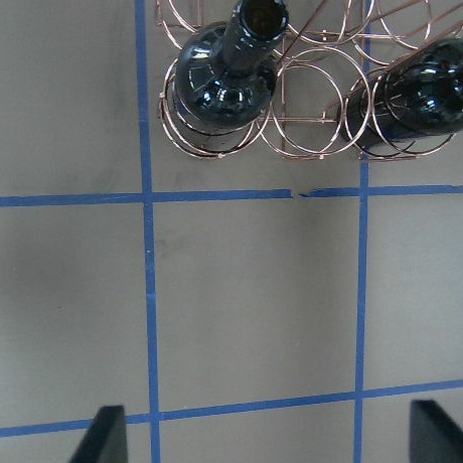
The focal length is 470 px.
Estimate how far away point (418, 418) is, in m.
0.138
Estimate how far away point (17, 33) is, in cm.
43.6
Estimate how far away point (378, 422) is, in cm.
55.5
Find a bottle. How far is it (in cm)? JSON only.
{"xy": [225, 67], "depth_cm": 28.0}
